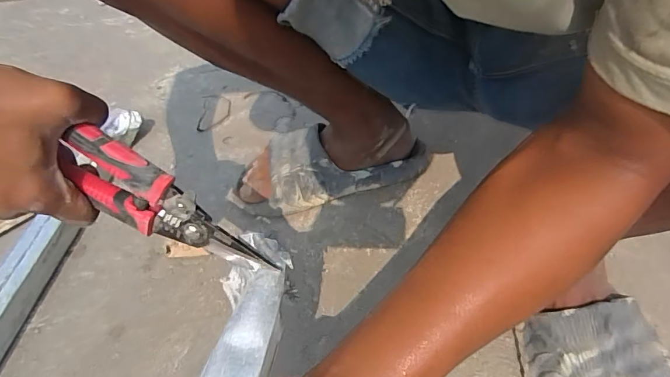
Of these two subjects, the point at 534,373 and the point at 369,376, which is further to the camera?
the point at 534,373

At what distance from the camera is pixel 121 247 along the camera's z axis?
0.528 meters

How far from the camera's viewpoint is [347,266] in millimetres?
492

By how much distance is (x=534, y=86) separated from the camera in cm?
37.6

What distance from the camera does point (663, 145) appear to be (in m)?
0.209

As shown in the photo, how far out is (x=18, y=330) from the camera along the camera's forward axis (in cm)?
44.1

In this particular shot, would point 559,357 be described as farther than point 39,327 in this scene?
No

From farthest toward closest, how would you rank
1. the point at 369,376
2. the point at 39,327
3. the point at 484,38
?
the point at 39,327 → the point at 484,38 → the point at 369,376

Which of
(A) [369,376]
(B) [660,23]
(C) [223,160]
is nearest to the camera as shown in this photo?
(B) [660,23]

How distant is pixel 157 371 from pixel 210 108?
43.8 cm

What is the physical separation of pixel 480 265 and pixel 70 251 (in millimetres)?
484

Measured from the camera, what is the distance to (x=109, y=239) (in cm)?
53.6

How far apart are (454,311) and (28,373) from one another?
41.6 cm

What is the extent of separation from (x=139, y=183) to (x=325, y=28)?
18.1 cm

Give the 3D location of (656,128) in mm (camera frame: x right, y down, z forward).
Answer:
(154, -29, 205)

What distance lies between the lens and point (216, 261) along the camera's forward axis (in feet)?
1.658

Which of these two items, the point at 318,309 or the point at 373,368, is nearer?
the point at 373,368

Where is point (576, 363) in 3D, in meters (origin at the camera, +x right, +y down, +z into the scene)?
(0.197, 0.143, 0.348)

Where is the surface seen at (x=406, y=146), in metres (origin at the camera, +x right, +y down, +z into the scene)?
(0.097, -0.057, 0.581)

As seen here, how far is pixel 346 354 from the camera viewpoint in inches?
9.68

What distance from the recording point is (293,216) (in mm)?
540

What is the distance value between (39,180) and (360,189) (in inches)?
14.59

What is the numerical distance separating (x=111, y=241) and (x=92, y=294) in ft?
0.261
